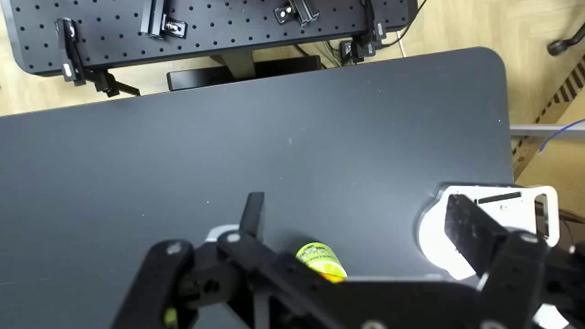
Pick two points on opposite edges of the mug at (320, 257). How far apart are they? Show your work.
Physical span ≈ 9.8 cm
Edge pixels: (302, 246), (347, 275)
Span in pixels = √((347 − 302)² + (275 − 246)²) = 54 px
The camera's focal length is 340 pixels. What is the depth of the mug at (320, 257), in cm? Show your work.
Depth = focal length × physical span / span in pixels = 340 × 9.8 / 54 = 61.7 cm
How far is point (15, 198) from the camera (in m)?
0.594
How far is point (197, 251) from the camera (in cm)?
11.5
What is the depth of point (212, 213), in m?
0.633
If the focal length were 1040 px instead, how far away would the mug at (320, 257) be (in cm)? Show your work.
Depth = focal length × physical span / span in pixels = 1040 × 9.8 / 54 = 188.7 cm
